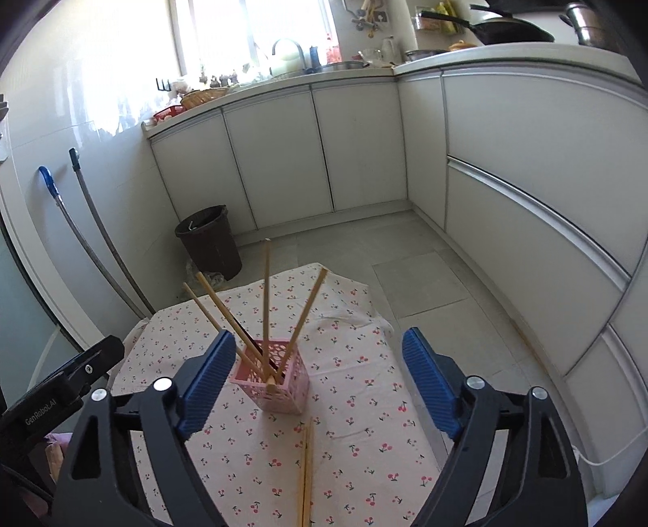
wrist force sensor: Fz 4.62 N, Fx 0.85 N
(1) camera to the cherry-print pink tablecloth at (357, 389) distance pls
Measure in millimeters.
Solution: 344 millimeters
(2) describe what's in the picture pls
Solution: A gripper with blue pads reaches toward a pink basket of wooden sticks on a patterned cloth, in a kitchen with pale cabinets, a grey tiled floor and a dark bin.
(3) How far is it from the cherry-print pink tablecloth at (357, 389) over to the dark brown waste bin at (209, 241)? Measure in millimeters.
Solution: 851 millimeters
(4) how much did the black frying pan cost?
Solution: Can't tell what the pan cost from a photo.
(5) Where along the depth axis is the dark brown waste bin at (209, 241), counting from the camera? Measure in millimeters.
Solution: 957 millimeters
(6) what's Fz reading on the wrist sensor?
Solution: Fz is reading 4.62 N.
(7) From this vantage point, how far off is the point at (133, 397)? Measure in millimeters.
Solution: 66 millimeters
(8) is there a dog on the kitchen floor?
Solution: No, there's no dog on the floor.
